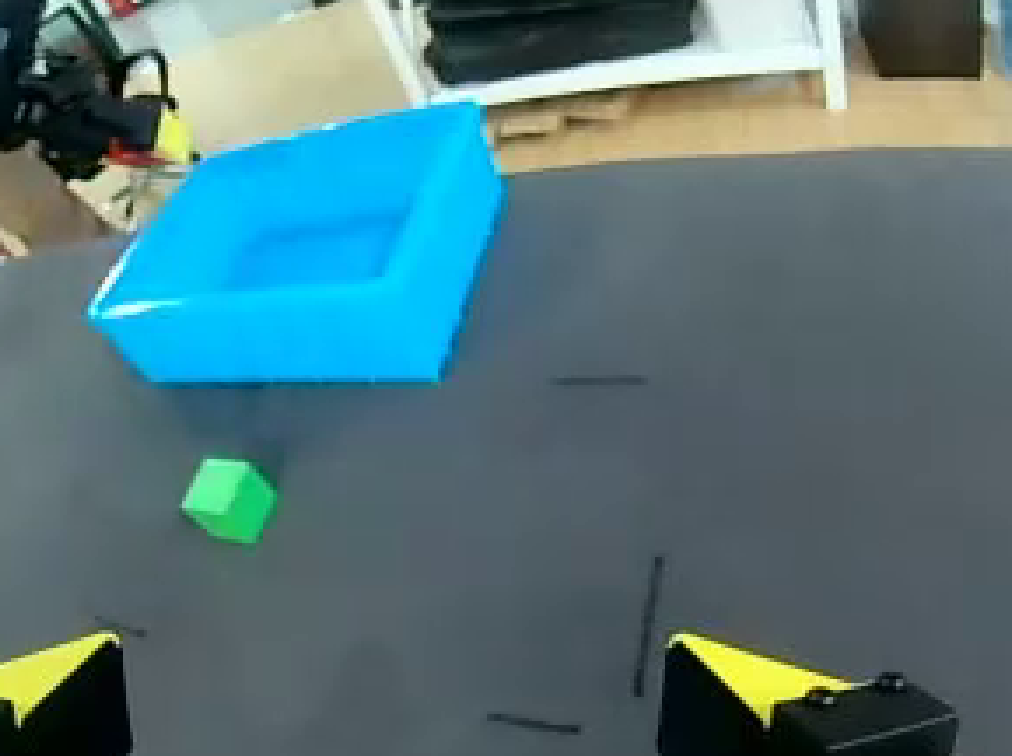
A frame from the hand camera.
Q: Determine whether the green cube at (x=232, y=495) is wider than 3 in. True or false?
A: False.
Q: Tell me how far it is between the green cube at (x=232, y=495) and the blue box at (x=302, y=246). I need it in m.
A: Around 0.230 m.
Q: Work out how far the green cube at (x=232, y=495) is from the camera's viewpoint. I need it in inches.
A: Around 13.7 in.
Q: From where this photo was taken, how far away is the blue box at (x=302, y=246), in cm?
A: Around 51.9 cm.
